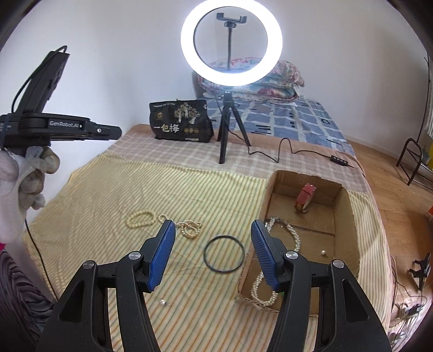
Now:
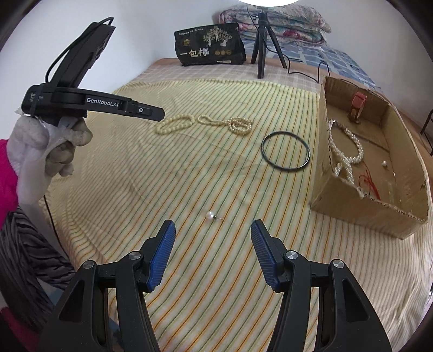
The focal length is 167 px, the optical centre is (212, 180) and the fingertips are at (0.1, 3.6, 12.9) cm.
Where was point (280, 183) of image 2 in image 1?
[214, 282]
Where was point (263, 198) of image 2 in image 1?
[200, 293]
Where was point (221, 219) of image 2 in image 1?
[170, 305]
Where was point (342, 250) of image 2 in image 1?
[259, 330]
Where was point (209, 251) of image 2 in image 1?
[162, 323]
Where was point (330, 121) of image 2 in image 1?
[271, 221]
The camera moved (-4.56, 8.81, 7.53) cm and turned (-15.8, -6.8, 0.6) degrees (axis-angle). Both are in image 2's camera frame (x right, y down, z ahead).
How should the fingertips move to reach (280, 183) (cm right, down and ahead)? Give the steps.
Same point in image 1: (214, 282)
Lens distortion: too large to triangulate
Depth ≈ 18.1 cm
Right of the camera ≈ 7.8 cm
Down from the camera ≈ 0.4 cm
Offset = (right, down, depth) - fingertips = (7.8, 0.4, 18.1) - (0.1, 3.6, 12.9) = (7.7, -3.2, 5.2) cm
Is that point where the fingertips would close? no
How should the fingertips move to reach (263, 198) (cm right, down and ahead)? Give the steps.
Same point in image 1: (200, 293)
Lens distortion: too large to triangulate
Depth ≈ 17.5 cm
Right of the camera ≈ 5.5 cm
Down from the camera ≈ 1.9 cm
Offset = (right, down, depth) - fingertips = (5.5, 1.9, 17.5) - (0.1, 3.6, 12.9) = (5.4, -1.7, 4.6) cm
Is that point where the fingertips would close? no
